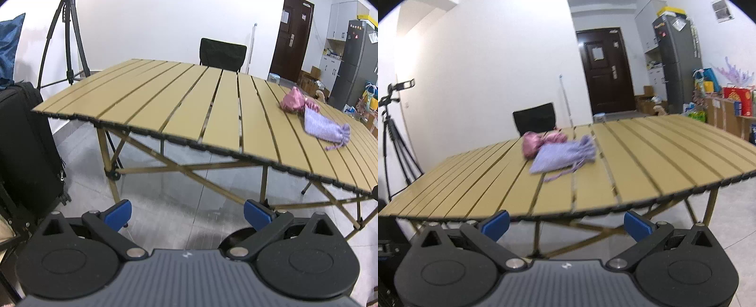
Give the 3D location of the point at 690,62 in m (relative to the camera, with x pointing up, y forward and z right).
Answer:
(1.608, 1.752, 1.820)

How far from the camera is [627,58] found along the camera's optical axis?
129.69 inches

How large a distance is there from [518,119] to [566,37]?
103.8cm

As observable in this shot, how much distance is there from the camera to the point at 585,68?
3.482 m

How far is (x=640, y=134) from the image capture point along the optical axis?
1.479ft

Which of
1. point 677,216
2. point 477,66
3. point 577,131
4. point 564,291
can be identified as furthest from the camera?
point 477,66

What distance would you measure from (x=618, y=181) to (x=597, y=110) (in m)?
3.920

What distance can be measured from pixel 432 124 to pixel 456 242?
8.703 feet

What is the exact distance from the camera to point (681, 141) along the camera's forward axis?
0.355 meters

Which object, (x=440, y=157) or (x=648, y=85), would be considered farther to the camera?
(x=648, y=85)

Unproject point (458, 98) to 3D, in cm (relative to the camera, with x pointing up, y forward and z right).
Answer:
(88.4, 172.6, -134.1)

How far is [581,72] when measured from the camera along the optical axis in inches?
62.96

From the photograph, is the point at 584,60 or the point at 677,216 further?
the point at 584,60

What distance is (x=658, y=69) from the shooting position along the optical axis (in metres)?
2.842

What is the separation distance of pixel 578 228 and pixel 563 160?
127mm

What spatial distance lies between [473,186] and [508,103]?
5.473 feet

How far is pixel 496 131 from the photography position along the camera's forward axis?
189.3 cm

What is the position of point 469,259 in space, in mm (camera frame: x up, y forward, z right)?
(-33, 52, -37)

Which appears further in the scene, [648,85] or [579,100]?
[648,85]

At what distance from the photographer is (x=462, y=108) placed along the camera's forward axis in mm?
1779

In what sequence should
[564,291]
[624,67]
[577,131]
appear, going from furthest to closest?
[624,67], [577,131], [564,291]

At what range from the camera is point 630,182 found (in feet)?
0.815

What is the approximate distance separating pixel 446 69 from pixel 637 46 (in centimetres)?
392.4
